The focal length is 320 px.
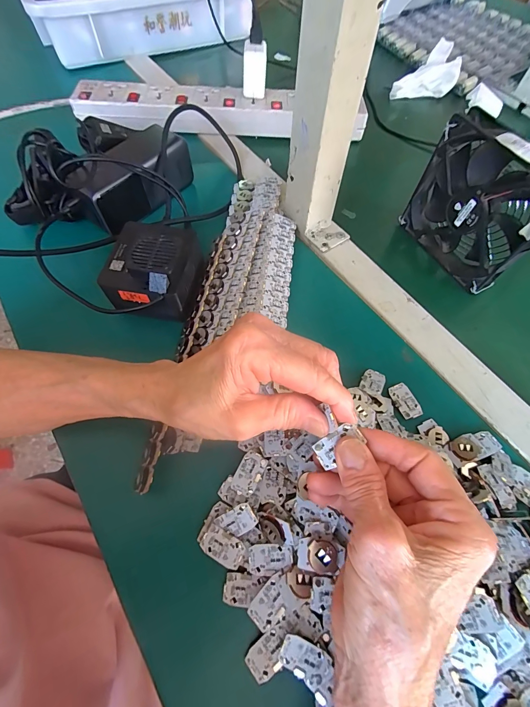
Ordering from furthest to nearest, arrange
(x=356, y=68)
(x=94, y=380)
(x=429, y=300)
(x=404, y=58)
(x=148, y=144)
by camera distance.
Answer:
(x=404, y=58) > (x=429, y=300) > (x=148, y=144) > (x=356, y=68) > (x=94, y=380)

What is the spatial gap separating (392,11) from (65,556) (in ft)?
3.176

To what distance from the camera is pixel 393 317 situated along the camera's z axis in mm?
309

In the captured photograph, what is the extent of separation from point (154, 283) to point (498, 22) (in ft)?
2.666

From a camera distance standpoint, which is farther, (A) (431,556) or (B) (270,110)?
(B) (270,110)

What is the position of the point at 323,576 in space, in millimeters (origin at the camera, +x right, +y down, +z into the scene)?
(36, 138, 195)

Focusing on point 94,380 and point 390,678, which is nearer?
point 390,678

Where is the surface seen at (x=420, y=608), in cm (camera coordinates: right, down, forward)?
(6.4, 10.5, 13.0)

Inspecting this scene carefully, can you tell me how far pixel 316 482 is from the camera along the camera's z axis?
184mm

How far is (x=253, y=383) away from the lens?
0.174 meters

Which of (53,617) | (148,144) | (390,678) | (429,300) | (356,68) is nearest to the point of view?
(390,678)

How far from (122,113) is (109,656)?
1.959ft

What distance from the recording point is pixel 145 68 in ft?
1.877

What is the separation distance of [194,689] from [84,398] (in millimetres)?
225

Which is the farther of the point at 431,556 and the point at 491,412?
the point at 491,412

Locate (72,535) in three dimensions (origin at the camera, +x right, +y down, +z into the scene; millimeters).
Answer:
(-194, 184, 320)

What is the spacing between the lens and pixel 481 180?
11.33 inches

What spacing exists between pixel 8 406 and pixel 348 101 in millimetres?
342

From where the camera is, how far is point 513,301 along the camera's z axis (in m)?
0.358

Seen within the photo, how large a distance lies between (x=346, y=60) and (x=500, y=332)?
0.320 meters

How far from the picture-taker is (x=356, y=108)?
25.7cm

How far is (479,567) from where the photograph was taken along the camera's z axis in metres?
0.141

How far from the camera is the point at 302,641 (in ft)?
0.623
